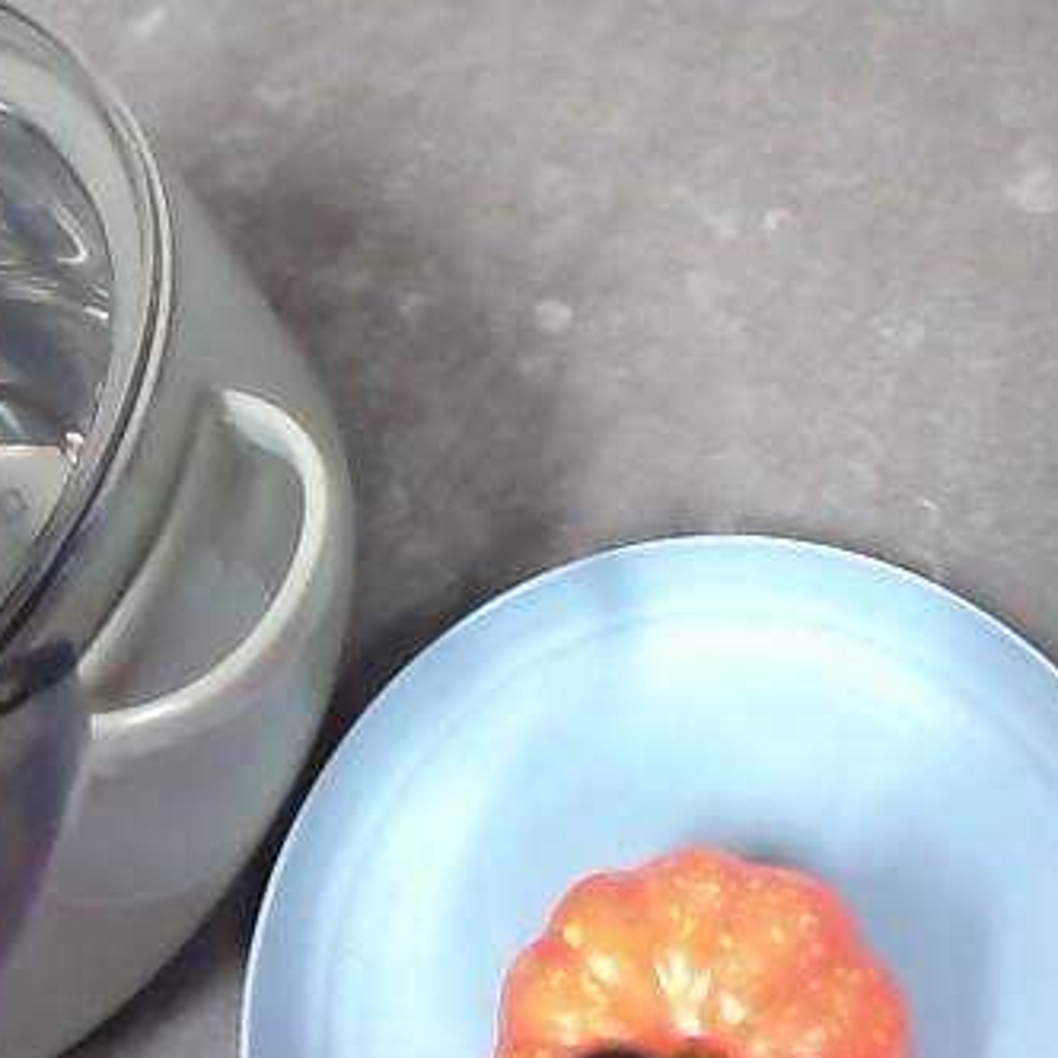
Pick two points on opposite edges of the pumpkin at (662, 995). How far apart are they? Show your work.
Physical size ≈ 7.4 cm
Endpoints: (514, 964), (910, 1048)
Size in pixels = sqrt((910 - 514)^2 + (1048 - 964)^2) = 405 px
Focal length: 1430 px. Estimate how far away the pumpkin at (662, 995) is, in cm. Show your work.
Distance from the camera = focal length * physical size / size in pixels = 1430 * 7.4 / 405 = 26.1 cm
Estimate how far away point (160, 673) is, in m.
0.259
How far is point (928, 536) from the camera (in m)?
0.365
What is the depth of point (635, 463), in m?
0.391
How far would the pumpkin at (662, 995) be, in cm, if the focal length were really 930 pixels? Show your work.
Distance from the camera = focal length * physical size / size in pixels = 930 * 7.4 / 405 = 17.0 cm
